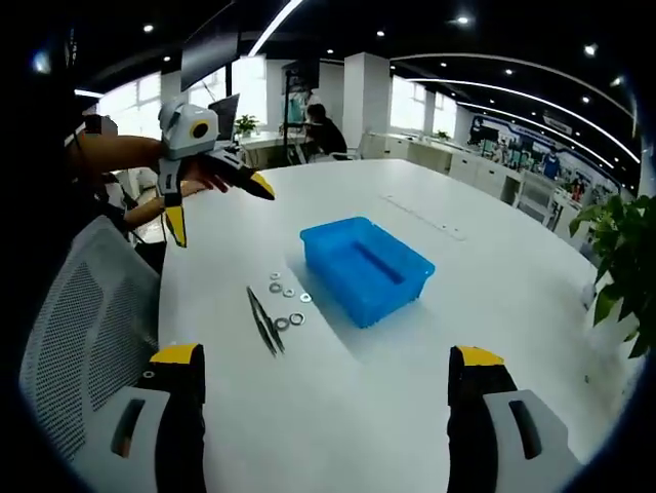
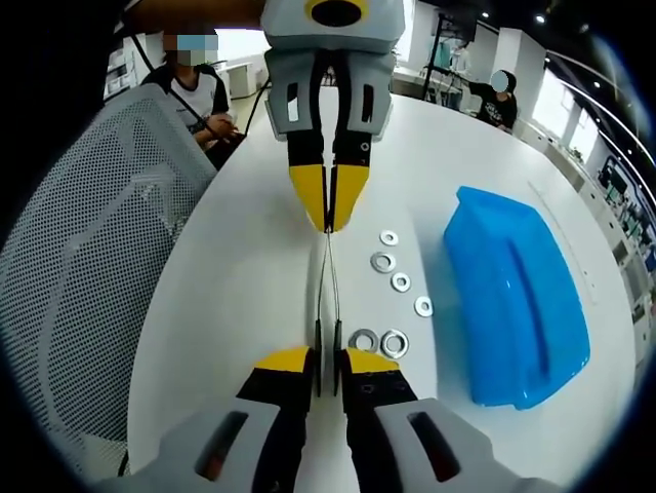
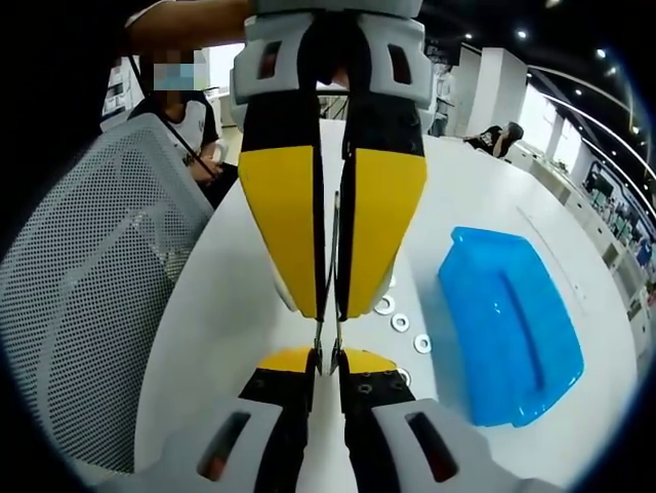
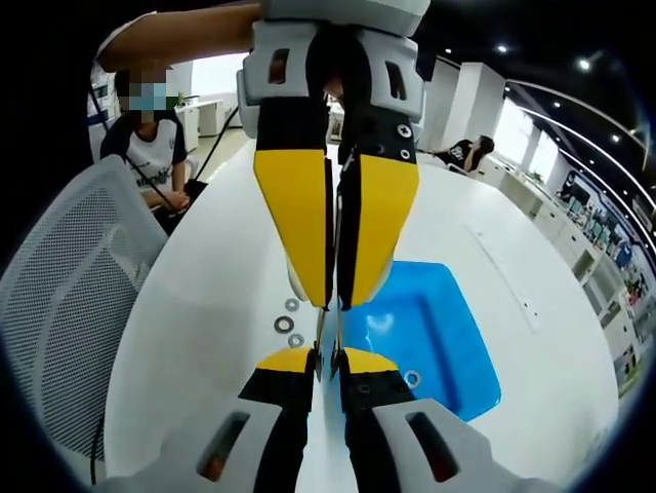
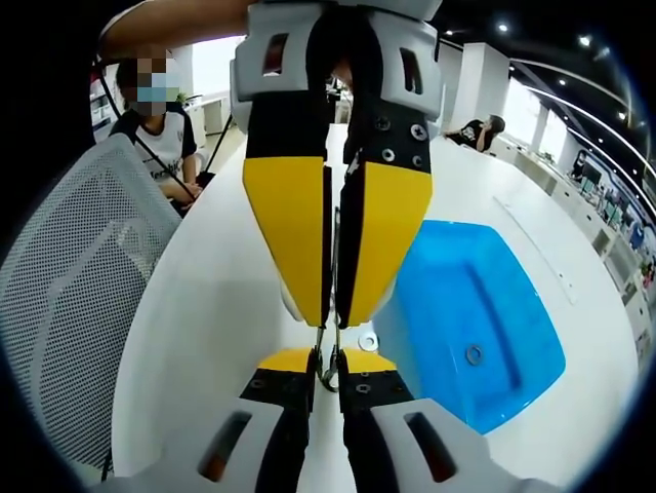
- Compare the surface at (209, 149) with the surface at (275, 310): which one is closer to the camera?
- the surface at (275, 310)
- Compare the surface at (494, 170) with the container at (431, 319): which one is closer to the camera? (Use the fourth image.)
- the container at (431, 319)
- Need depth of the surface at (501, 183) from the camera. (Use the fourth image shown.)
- roughly 215.8 cm
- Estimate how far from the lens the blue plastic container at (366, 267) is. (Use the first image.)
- roughly 33.8 cm
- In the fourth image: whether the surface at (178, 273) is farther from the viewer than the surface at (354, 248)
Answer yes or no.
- yes
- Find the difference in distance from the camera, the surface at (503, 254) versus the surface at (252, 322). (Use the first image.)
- roughly 13.8 cm
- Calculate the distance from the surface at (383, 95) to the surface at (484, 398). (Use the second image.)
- roughly 20.2 cm
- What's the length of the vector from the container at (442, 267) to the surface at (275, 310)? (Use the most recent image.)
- roughly 16.8 cm
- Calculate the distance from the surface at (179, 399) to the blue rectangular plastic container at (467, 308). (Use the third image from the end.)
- roughly 22.2 cm
